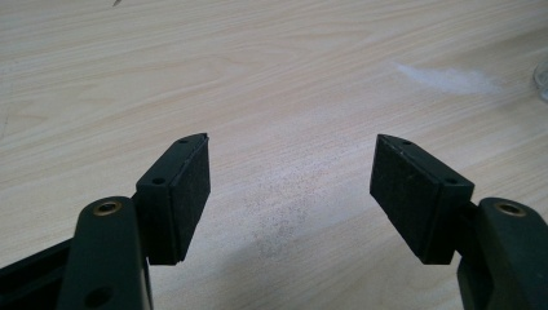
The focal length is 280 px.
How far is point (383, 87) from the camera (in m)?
0.188
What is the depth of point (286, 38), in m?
0.225
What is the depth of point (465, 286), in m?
0.068
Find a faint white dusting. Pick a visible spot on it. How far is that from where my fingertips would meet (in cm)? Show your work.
Where the fingertips would meet: pixel (299, 160), depth ≈ 11.2 cm
Faint white dusting: pixel (451, 80), depth ≈ 19.1 cm
Ahead = object depth − fingertip depth = 19.1 − 11.2 = 7.9 cm
Right of the fingertips ≈ 11.2 cm
Down from the fingertips ≈ -5.3 cm
Distance = √(ahead² + right² + down²) = √(7.9² + 11.2² + (-5.3)²) = 14.7 cm
